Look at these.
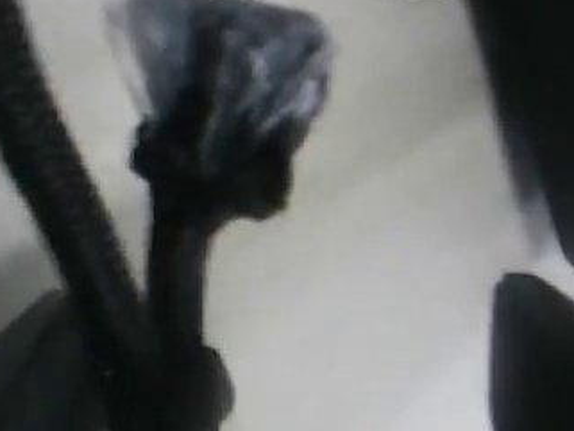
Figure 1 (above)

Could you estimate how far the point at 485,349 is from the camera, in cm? Approximately 28.8cm.
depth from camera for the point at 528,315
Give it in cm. Approximately 10.4cm.
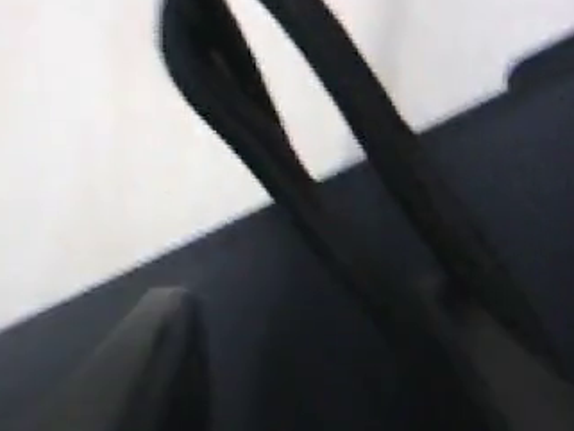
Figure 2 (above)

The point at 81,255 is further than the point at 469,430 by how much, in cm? Approximately 15.8cm.
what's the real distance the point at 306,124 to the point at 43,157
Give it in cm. Approximately 8.4cm.
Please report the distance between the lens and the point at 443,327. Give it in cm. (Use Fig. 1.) Approximately 26.8cm.
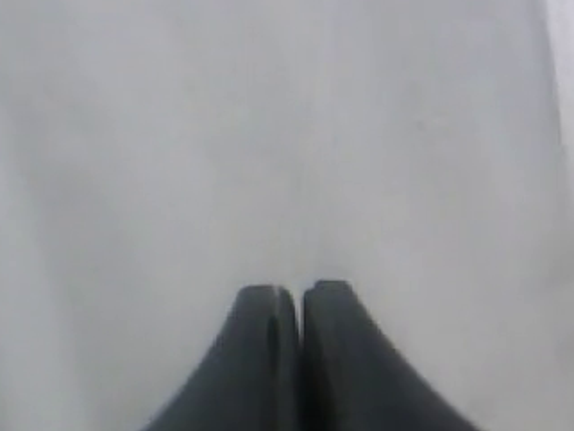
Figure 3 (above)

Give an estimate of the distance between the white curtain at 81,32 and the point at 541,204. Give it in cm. Approximately 64.6cm.
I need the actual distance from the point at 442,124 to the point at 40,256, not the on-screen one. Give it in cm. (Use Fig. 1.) Approximately 13.6cm.
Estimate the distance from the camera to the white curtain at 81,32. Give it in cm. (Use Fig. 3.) Approximately 81.1cm.
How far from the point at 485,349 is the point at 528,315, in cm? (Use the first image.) Approximately 18.9cm.
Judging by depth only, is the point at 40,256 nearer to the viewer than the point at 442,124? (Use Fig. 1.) Yes.
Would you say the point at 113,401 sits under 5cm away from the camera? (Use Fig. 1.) No.
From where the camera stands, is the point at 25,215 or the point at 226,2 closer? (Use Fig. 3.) The point at 25,215.
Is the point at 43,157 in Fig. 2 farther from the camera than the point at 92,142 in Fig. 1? Yes.
